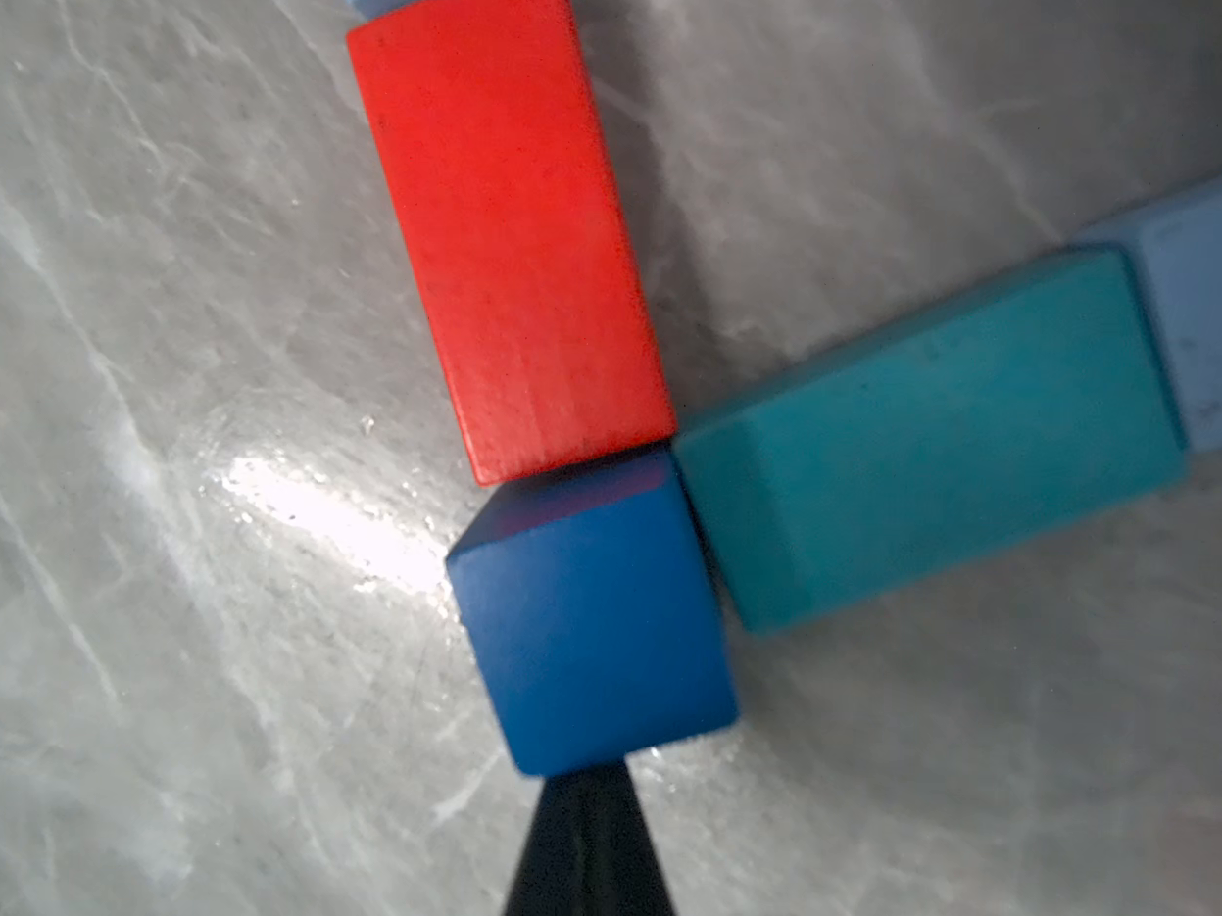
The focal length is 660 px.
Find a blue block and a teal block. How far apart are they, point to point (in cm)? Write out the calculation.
Blue block: pixel (574, 562), depth: about 7.8 cm
Teal block: pixel (986, 419), depth: about 8.6 cm
Offset across the image: about 5.6 cm
Depth offset = 8.6 - 7.8 = 0.8 cm
Total distance = sqrt(offset across the image^2 + depth offset^2) = sqrt(5.6^2 + 0.8^2) = 5.7 cm
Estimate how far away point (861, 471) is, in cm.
8.9
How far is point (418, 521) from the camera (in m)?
0.113
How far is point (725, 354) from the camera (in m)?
0.102
